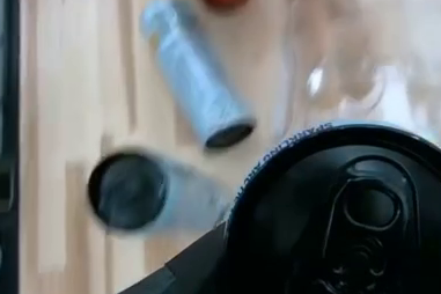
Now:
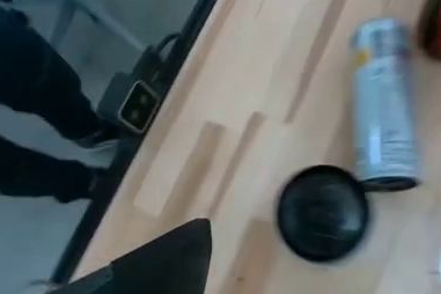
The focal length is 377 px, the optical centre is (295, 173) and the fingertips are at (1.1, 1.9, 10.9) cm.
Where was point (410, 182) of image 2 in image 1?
[242, 127]
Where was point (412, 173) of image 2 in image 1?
[235, 120]
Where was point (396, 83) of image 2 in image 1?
[189, 50]
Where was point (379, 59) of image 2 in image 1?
[168, 36]
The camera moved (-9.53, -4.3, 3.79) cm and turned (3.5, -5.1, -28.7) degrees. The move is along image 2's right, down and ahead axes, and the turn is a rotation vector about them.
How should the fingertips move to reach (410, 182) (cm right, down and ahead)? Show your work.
In image 1: (242, 127)
Lens distortion: small
Without the rotation = (242, 127) rotated by (-3.5, 5.1, 28.7) degrees = (297, 138)
Shift in x = 297 − 410 = -113 px
Pixels from centre = 297 − 295 = 2 px
Depth = (focal length × move right − pixels from centre × move ahead) ÷ shift = (377 × (-9.53) − 2 × 3.79) ÷ (-113) = (-3592.81 − 7.58) ÷ (-113) = -3600.39 ÷ (-113) = 31.9 cm
Right of the camera = (x − centre x) × depth ÷ focal length = (410 − 295) × 31.9 ÷ 377 = 9.7 cm
Down from the camera = (y − centre y) × depth ÷ focal length = (182 − 173) × 31.9 ÷ 377 = 0.8 cm
From the fingertips = (right, down, depth) − fingertips = (9.7, 0.8, 31.9) − (1.1, 1.9, 10.9) = (8.6, -1.1, 21.0) cm
Between the fingers? no
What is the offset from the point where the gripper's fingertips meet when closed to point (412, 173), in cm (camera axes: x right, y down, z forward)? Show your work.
In image 1: (235, 120)
Lens distortion: small
Without the rotation = (235, 120) rotated by (-3.5, 5.1, 28.7) degrees = (295, 129)
Shift in x = 295 − 412 = -117 px
Pixels from centre = 295 − 295 = 0 px
Depth = (focal length × move right − pixels from centre × move ahead) ÷ shift = (377 × (-9.53) − 0 × 3.79) ÷ (-117) = (-3592.81 − 0) ÷ (-117) = -3592.81 ÷ (-117) = 30.7 cm
Right of the camera = (x − centre x) × depth ÷ focal length = (412 − 295) × 30.7 ÷ 377 = 9.5 cm
Down from the camera = (y − centre y) × depth ÷ focal length = (173 − 173) × 30.7 ÷ 377 = 0.0 cm
From the fingertips = (right, down, depth) − fingertips = (9.5, 0.0, 30.7) − (1.1, 1.9, 10.9) = (8.4, -1.9, 19.8) cm
Between the fingers? no
